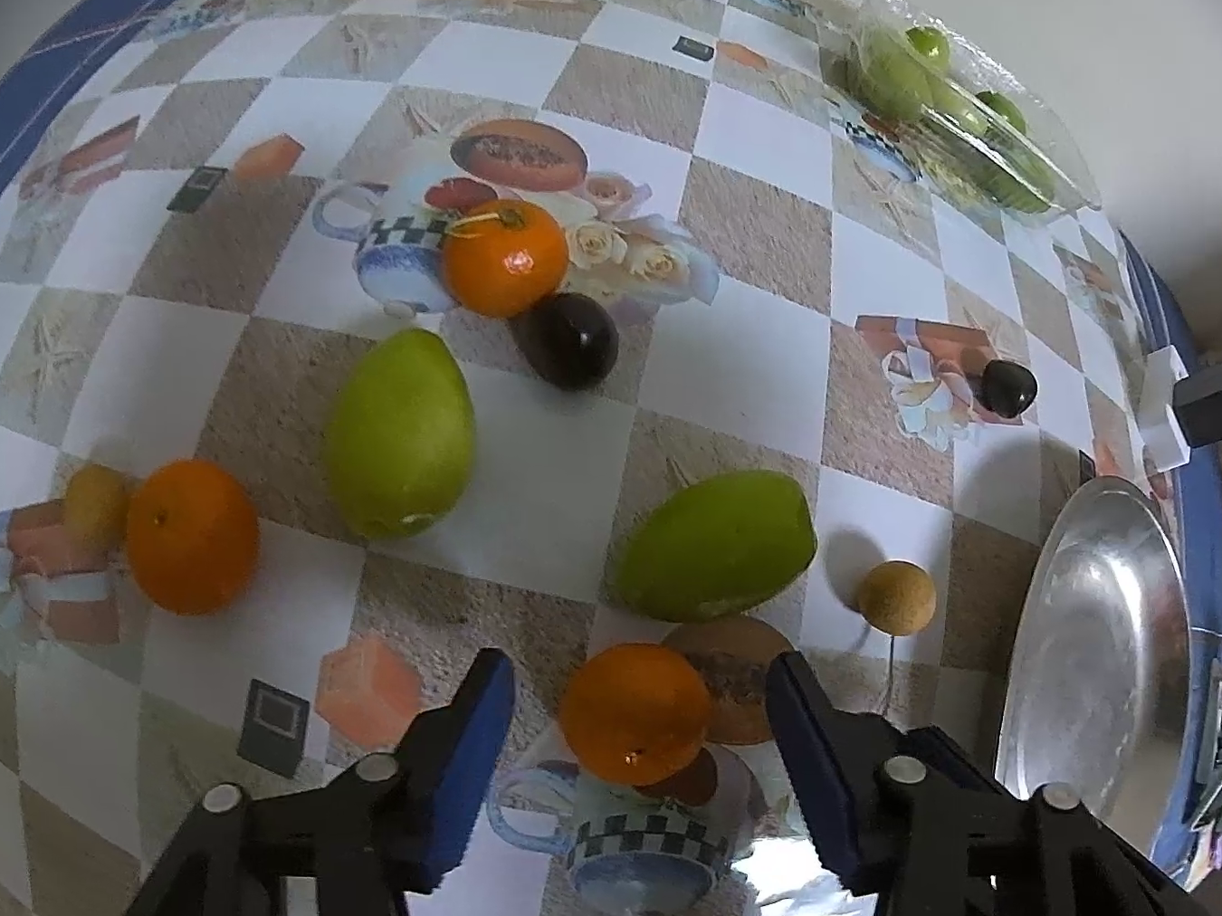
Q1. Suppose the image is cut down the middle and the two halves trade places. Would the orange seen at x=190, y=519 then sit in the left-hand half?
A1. no

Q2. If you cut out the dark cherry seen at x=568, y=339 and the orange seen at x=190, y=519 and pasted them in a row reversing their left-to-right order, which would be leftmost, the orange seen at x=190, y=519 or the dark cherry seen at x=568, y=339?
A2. the dark cherry

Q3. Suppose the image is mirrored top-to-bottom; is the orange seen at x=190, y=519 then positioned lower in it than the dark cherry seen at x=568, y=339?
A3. no

